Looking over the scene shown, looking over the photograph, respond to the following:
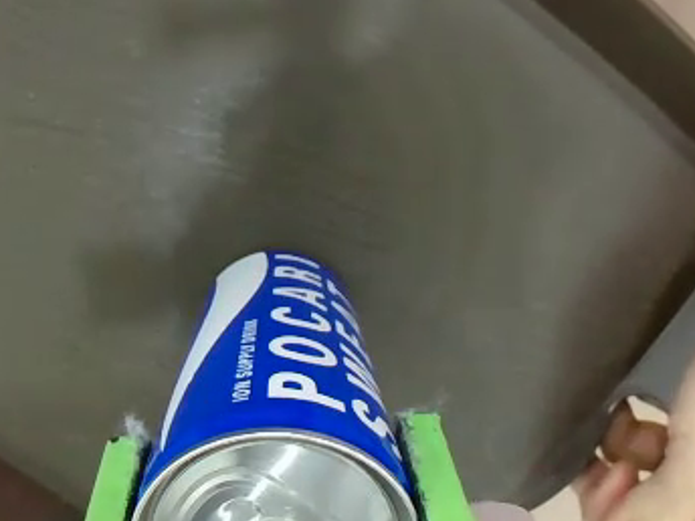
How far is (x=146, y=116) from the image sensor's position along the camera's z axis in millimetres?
243

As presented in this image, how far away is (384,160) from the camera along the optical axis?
0.838 feet

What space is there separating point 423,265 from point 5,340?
0.163 m

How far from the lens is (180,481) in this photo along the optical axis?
11.1 cm

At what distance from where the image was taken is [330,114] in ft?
0.817

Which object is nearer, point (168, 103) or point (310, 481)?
point (310, 481)

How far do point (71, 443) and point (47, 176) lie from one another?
0.110m

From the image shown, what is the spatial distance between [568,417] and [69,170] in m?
0.218

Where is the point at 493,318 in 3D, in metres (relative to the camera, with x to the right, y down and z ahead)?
(0.056, 0.022, 0.277)

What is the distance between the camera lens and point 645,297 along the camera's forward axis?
0.280 m

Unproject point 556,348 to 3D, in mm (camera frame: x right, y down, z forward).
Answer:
(83, 35, 283)

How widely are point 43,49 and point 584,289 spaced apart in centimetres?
21.9

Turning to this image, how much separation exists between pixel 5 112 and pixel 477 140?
16.8cm

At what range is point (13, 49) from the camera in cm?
23.1

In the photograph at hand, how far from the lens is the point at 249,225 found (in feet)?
0.848

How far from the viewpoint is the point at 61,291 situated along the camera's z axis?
26.0 centimetres

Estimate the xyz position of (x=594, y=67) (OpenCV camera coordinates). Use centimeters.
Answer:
(9.0, -7.0, 25.1)

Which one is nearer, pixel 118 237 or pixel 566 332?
pixel 118 237

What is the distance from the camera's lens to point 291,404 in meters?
0.122

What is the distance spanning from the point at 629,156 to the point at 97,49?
0.196m

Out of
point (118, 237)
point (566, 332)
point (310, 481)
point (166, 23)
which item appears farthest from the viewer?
point (566, 332)

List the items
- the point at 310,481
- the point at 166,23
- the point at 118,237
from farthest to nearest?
the point at 118,237, the point at 166,23, the point at 310,481
